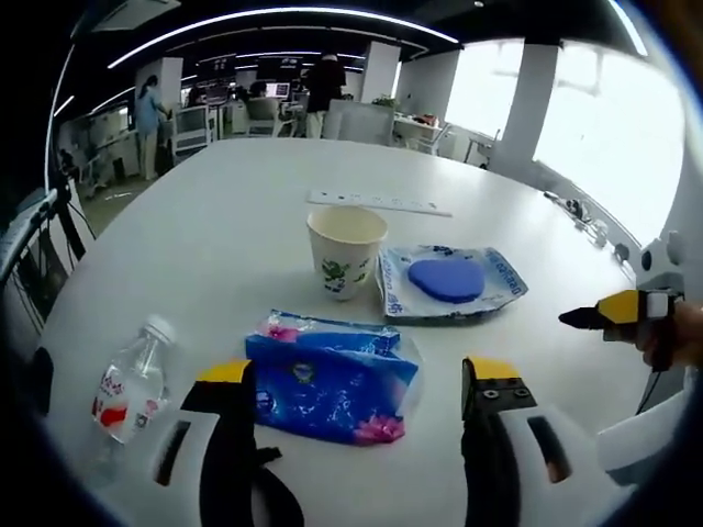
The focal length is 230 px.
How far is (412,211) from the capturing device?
0.436 m

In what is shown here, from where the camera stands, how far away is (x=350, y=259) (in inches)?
7.88

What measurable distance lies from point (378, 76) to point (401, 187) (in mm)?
5754

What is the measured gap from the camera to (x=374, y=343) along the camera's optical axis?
0.193m

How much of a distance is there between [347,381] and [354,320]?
0.243ft

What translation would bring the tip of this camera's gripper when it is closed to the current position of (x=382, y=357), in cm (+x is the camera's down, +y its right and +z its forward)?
(2.3, 2.0, 4.1)

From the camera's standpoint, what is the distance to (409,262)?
293 millimetres

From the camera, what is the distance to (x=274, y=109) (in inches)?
79.76

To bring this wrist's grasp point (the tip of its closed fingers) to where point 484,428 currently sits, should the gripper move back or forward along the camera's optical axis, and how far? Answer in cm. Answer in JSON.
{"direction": "back", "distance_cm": 7.1}

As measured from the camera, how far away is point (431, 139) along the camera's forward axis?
2.936 meters

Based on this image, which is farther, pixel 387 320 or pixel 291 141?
pixel 291 141

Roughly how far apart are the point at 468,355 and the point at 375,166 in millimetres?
571

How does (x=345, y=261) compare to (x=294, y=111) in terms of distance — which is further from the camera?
(x=294, y=111)

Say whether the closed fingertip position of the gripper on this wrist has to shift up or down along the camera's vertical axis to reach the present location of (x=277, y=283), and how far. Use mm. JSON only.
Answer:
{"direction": "up", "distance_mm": 25}

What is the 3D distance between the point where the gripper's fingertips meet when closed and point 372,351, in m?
0.066

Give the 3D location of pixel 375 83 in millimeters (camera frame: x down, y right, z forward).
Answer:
(-4304, 379, 4456)

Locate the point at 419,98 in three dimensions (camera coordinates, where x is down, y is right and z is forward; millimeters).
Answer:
(-3832, 1405, 4379)

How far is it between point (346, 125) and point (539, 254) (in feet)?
4.581

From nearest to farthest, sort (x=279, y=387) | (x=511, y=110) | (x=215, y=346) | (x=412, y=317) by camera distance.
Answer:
(x=279, y=387) < (x=215, y=346) < (x=412, y=317) < (x=511, y=110)

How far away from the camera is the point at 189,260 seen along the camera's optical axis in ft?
0.800

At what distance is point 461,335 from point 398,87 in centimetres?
670.0

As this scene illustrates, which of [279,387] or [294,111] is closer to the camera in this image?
[279,387]

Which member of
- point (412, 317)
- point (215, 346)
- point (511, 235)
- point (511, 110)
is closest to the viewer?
point (215, 346)

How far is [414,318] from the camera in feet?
0.776

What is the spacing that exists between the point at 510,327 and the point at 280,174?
53.8 cm

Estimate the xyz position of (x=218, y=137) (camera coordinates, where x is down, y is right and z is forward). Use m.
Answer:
(-1.711, -1.973, 2.460)

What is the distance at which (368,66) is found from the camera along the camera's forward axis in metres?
4.130
